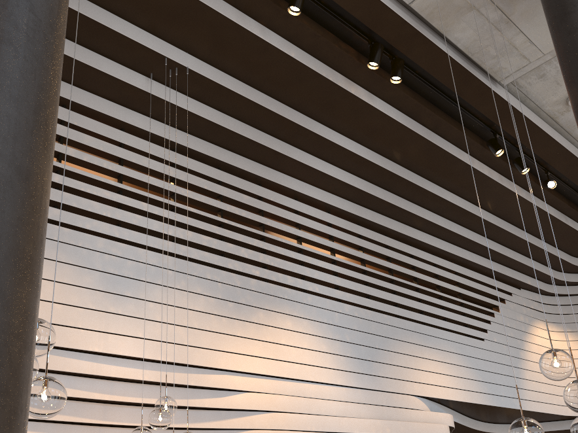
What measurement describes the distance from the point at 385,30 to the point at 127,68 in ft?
8.35

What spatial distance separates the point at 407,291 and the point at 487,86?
9.50 ft

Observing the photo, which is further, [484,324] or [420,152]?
[484,324]

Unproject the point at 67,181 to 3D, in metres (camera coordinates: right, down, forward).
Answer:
(-1.93, -0.30, 5.07)

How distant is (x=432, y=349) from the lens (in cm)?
800

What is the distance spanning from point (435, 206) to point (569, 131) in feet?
6.50

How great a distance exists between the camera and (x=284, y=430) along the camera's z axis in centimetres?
567

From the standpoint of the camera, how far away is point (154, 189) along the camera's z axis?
590 centimetres

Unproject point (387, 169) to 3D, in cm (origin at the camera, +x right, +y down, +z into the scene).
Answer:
(127, -59, 757)

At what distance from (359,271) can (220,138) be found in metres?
2.65

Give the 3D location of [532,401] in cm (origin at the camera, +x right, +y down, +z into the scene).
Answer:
(414, 313, 958)

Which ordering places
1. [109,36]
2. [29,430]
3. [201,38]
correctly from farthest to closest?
[201,38] > [109,36] > [29,430]

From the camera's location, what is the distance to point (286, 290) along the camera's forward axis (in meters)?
6.43

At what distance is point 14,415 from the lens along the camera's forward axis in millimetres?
782

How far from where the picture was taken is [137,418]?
15.9 feet

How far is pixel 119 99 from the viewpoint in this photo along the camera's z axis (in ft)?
19.0

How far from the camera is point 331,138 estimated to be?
273 inches

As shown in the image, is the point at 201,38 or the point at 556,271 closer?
the point at 201,38

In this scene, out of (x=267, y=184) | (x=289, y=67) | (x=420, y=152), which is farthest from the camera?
(x=420, y=152)

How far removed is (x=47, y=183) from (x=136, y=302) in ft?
13.9

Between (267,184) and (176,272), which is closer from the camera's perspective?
(176,272)

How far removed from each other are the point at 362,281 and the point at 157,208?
311 cm

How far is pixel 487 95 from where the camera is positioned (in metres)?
6.99
